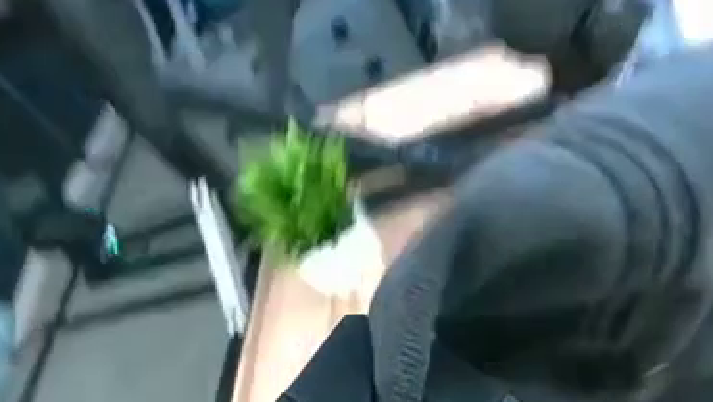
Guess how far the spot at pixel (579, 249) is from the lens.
10.9 cm, roughly.
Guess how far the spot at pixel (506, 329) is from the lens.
11.8 cm, roughly.
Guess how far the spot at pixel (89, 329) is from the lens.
219.4 cm, roughly.
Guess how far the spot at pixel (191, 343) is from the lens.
189.1 cm, roughly.
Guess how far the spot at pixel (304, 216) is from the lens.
51.7 cm, roughly.
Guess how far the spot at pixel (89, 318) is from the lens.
223.8 cm, roughly.
